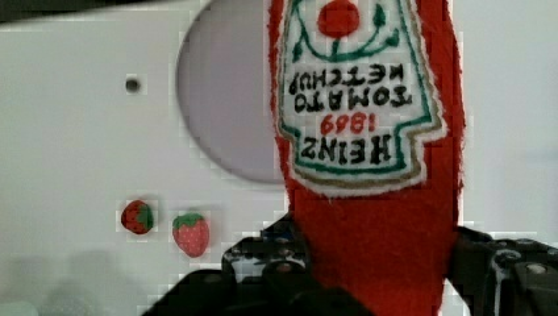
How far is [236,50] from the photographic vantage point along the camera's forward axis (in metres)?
0.471

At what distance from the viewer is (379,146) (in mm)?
134

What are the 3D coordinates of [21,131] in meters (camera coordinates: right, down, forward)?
(-0.305, -0.026, 0.471)

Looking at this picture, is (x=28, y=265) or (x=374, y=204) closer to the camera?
(x=374, y=204)

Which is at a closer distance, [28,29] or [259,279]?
[259,279]

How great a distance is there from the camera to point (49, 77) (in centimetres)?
47.1

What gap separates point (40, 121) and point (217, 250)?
0.836 feet

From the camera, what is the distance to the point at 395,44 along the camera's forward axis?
0.427ft

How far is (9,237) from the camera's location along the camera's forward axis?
18.75 inches

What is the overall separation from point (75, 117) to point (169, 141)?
110mm

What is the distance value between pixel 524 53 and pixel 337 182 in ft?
1.535

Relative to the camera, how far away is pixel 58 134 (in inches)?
18.68

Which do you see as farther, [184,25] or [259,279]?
[184,25]

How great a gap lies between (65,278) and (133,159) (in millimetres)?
161

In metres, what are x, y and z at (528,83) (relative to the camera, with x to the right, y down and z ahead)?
(0.296, -0.085, 0.496)

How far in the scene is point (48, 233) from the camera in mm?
478

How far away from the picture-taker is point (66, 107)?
474 mm

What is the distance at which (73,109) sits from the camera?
47.4 centimetres

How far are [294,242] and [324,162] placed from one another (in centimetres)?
2.9

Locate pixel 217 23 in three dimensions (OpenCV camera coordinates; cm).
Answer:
(-7.7, -14.9, 46.4)

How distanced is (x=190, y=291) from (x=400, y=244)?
0.075 meters
